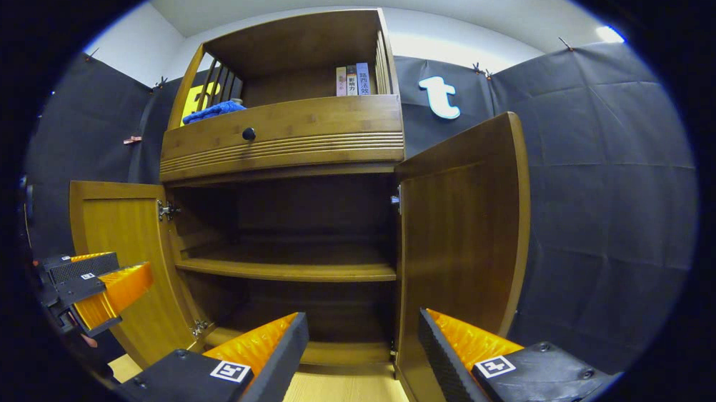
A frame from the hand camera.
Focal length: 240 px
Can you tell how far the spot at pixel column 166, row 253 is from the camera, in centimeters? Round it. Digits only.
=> 40
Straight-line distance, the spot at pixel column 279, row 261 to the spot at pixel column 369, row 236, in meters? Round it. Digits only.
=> 0.38
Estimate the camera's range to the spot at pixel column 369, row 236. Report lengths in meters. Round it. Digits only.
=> 0.82
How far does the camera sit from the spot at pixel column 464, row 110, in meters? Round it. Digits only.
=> 1.06
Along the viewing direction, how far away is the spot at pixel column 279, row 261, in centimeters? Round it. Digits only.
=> 52
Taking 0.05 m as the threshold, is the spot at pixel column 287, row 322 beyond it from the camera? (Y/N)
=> Y
